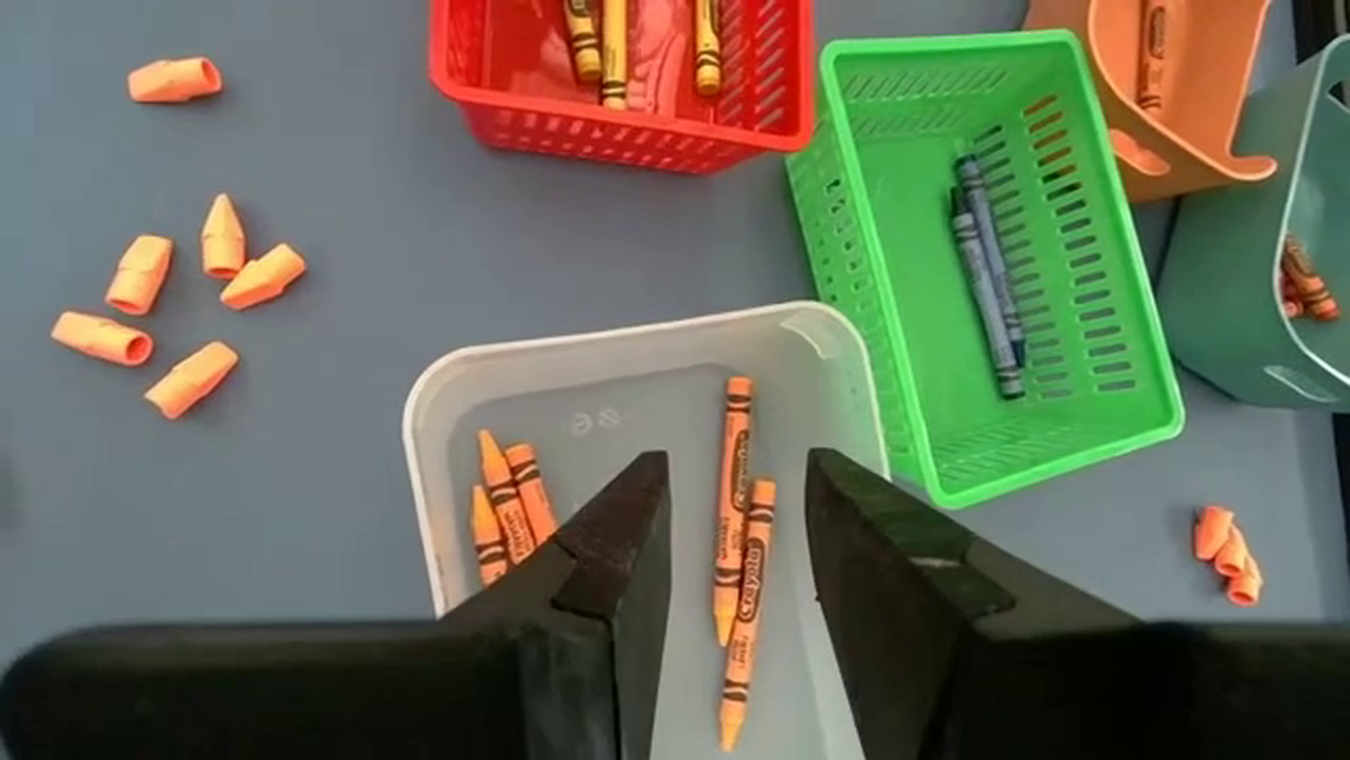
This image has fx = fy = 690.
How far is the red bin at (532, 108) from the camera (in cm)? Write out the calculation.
Actual size ≈ 11.2 cm
Opposite edges: (437, 86), (813, 86)
Size in pixels = 813 - 437 = 376 px
Distance = focal length · actual size / size in pixels = 690 · 11.2 / 376 = 20.6 cm
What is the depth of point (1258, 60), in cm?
36.4
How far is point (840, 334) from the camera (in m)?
0.20
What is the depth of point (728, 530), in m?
0.24
